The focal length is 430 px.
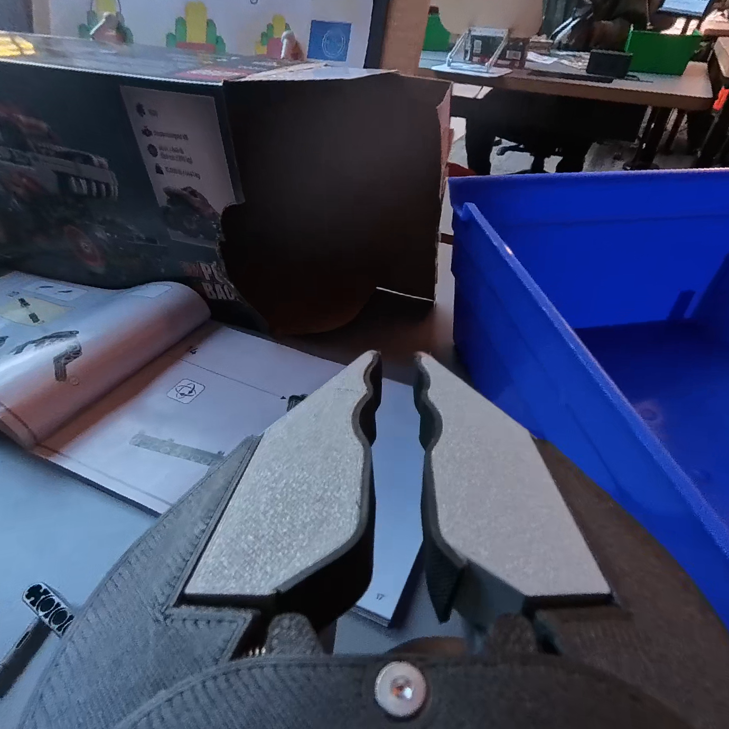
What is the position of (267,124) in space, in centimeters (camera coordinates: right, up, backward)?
(-4.5, 11.6, -22.4)

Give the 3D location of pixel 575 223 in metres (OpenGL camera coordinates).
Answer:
(0.128, 0.083, -0.252)

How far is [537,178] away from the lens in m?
0.236

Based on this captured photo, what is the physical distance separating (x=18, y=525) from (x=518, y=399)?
22.9 cm

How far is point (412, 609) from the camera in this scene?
0.160m

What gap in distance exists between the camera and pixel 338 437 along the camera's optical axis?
0.312 feet

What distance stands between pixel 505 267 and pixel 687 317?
0.721 feet

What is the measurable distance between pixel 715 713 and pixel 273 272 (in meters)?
0.275

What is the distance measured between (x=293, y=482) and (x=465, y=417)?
0.043m

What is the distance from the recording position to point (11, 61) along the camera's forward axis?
0.821 ft

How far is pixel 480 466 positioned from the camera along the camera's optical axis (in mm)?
84

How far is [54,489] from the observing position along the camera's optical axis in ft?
0.693

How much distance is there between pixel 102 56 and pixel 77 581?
27.6 centimetres

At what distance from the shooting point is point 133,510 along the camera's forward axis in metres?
0.201

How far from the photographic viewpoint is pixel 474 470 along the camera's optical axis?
8.4 cm

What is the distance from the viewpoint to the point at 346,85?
22.1cm

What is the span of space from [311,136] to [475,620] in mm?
235

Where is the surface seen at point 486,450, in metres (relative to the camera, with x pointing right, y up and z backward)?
(0.027, -0.019, -0.089)
